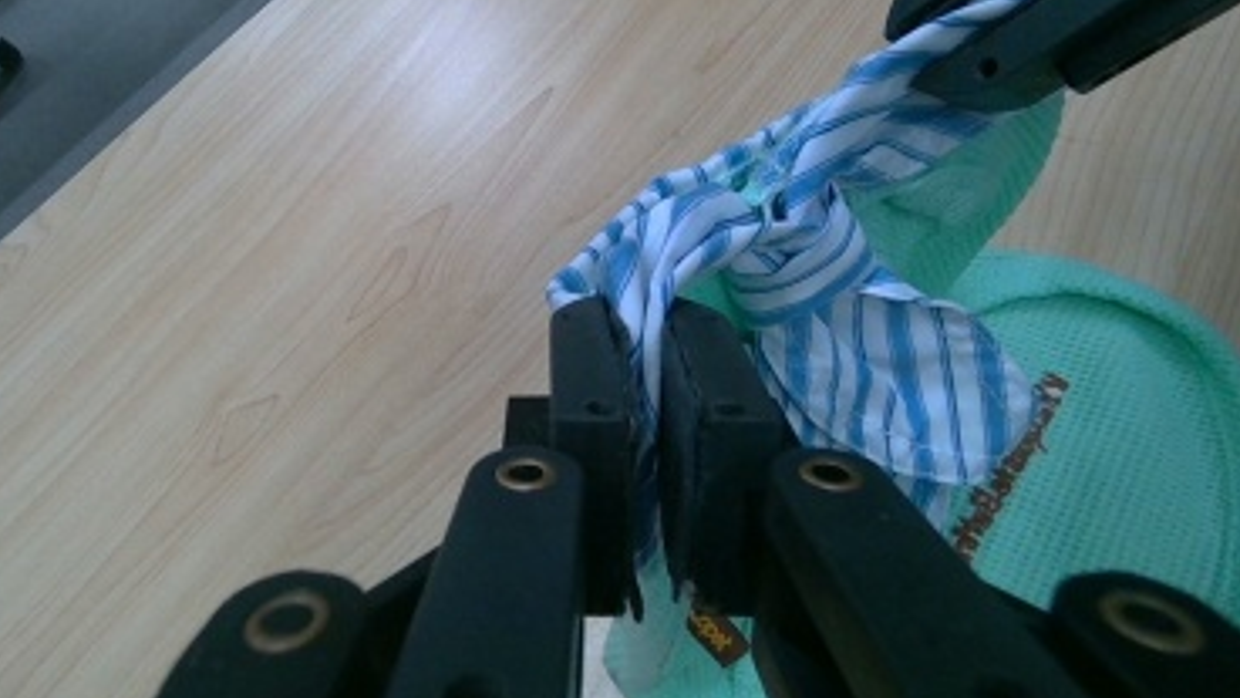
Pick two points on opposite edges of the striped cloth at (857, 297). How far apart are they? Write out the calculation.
True size ≈ 6.9 cm
Edges: (760, 133), (964, 479)
Size in the image = sqrt((964 - 760)^2 + (479 - 133)^2) = 402 px
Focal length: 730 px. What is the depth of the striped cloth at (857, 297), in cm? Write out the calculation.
Depth = focal length * true size / size in the image = 730 * 6.9 / 402 = 12.5 cm
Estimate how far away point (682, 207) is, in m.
0.10
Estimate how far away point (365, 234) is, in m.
0.30
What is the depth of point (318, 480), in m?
0.25
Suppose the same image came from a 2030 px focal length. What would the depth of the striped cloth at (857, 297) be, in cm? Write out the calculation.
Depth = focal length * true size / size in the image = 2030 * 6.9 / 402 = 34.8 cm
